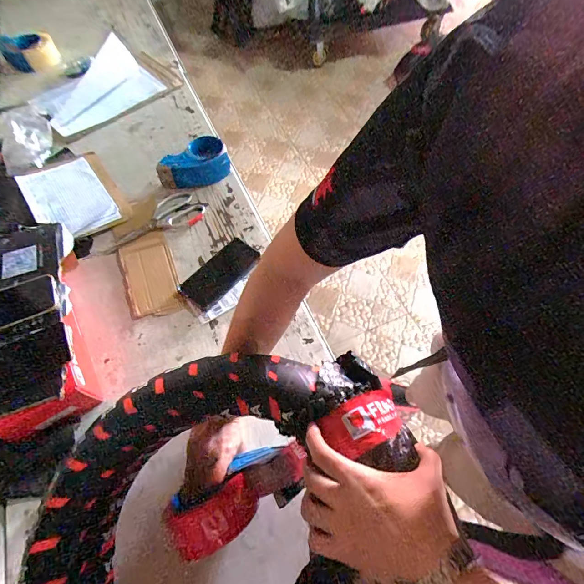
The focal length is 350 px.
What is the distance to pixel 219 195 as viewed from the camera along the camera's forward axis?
0.800 meters

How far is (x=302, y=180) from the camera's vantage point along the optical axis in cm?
195.7

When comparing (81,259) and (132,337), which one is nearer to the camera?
(132,337)

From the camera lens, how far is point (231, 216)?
0.763m

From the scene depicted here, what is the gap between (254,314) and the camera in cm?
44.3

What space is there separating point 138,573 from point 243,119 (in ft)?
7.617

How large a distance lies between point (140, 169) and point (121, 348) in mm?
453

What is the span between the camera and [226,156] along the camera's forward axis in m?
0.793

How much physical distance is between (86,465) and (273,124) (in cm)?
227.4

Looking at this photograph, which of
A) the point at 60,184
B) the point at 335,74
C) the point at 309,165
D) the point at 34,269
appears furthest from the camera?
the point at 335,74

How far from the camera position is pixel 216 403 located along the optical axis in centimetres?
37.3

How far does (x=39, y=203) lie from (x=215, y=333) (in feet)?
1.615

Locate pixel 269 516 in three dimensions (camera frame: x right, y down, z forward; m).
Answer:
(-0.032, 0.314, 0.480)

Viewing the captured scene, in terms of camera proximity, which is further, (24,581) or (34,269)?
(34,269)

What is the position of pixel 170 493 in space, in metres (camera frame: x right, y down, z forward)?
(-0.169, 0.279, 0.473)

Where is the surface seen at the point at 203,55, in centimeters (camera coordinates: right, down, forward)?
(-60.5, -160.9, 240.1)

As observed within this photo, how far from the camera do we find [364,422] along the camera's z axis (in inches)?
12.75

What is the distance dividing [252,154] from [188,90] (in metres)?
1.123

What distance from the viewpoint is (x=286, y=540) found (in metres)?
0.466

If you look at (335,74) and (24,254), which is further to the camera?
(335,74)

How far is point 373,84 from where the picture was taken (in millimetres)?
2479

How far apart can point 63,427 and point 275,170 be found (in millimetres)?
1767

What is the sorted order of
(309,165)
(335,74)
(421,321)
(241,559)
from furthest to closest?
1. (335,74)
2. (309,165)
3. (421,321)
4. (241,559)
